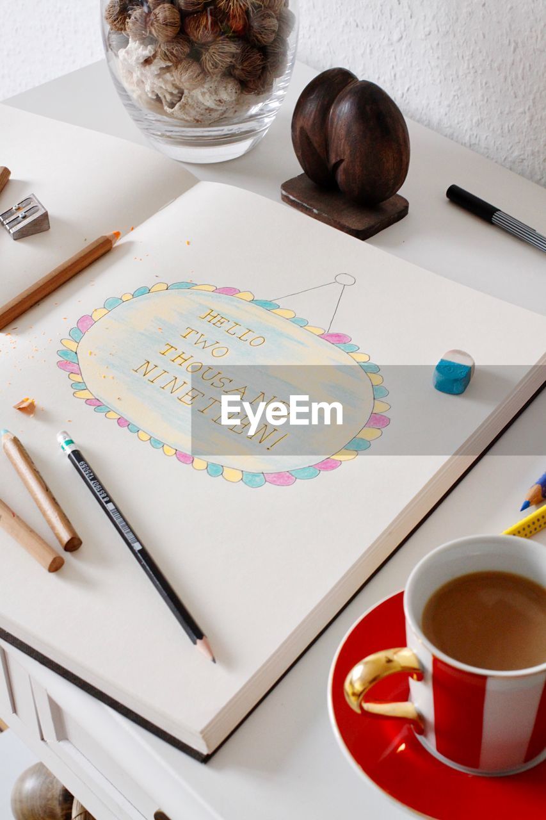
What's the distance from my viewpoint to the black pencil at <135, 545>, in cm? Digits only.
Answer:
68.2
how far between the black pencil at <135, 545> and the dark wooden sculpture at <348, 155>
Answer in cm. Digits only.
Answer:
35.3
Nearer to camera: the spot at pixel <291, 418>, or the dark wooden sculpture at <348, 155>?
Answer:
spot at pixel <291, 418>
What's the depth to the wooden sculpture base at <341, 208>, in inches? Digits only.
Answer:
36.7
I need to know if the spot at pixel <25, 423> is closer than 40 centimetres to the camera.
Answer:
no
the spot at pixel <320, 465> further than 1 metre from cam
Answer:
no
